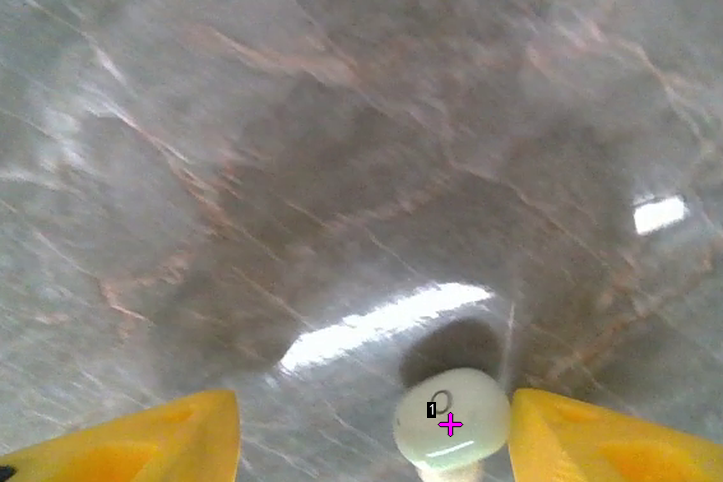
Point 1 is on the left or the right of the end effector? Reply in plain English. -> To bring the tool in line with point 1, nudge it right.
